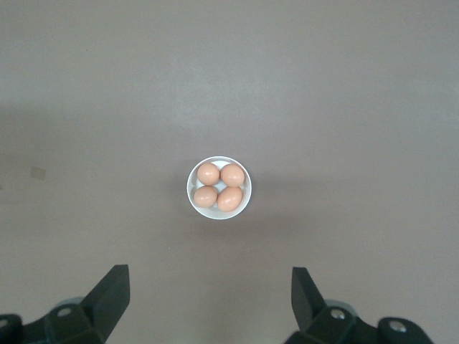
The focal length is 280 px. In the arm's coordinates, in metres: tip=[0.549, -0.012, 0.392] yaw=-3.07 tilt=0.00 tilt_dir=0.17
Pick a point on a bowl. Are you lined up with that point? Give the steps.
Bowl: at (219, 188)
Spot straight below the gripper: (224, 183)
Gap right in the image ≈ -0.011 m
Gap up in the image ≈ -0.013 m
Image right, in the arm's axes = (cos(yaw), sin(yaw)) = (cos(-3.07), sin(-3.07)) = (-0.997, -0.072)
Image up, in the arm's axes = (-sin(yaw), cos(yaw)) = (0.072, -0.997)
Move = gap right × image right + gap up × image up = -0.011 × (-0.997, -0.072) + (-0.013) × (0.072, -0.997) = (0.010, 0.014) m
Goal = tip + move = (0.549, -0.012) + (0.010, 0.014) = (0.559, 0.002) m
Distance to move = √(0.010² + 0.014²) = 0.017 m
Lined up (within 0.02 m)? 0.017 < 0.02, so yes
